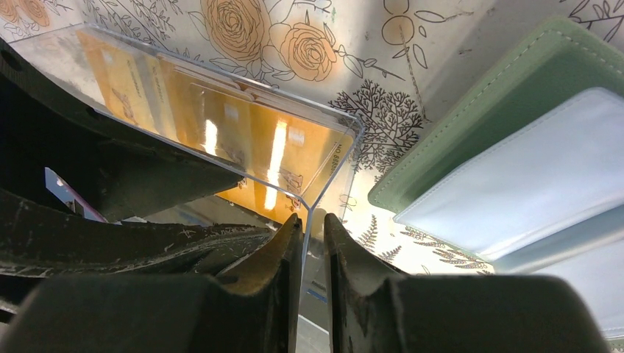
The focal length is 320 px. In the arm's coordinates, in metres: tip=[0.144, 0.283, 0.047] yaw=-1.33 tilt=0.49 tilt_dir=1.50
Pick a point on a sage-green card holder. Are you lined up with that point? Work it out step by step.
Sage-green card holder: at (562, 62)
Where the gripper would land: (344, 173)
Error right in the picture ≈ 0.069 m
Error up in the picture ≈ 0.077 m
Picture right, in the arm's axes = (cos(yaw), sin(yaw)) = (cos(-1.33), sin(-1.33)) = (0.238, -0.971)
Picture up, in the arm's axes = (-sin(yaw), cos(yaw)) = (0.971, 0.238)
Move = error right × picture right + error up × picture up = 0.069 × (0.238, -0.971) + 0.077 × (0.971, 0.238) = (0.091, -0.049) m
New position = tip + move = (0.144, 0.283) + (0.091, -0.049) = (0.235, 0.234) m
Length of the move = √(0.091² + (-0.049)²) = 0.103 m
Lined up (within 0.02 m)? 0.103 ≥ 0.02, so no
